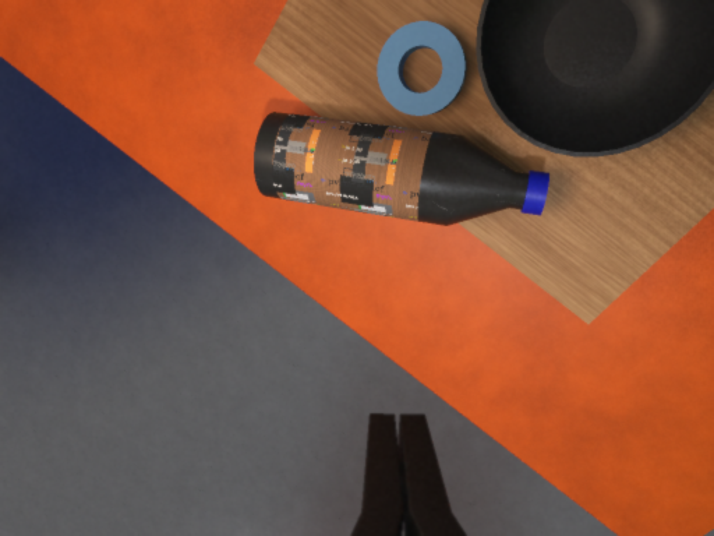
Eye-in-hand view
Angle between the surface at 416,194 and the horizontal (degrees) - 14 degrees
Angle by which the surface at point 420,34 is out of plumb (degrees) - 90 degrees
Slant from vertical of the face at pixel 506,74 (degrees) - 38 degrees
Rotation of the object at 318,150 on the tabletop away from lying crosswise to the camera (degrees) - 6 degrees
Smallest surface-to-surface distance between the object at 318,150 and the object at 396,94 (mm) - 11 millimetres
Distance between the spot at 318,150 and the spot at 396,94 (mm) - 74 millimetres
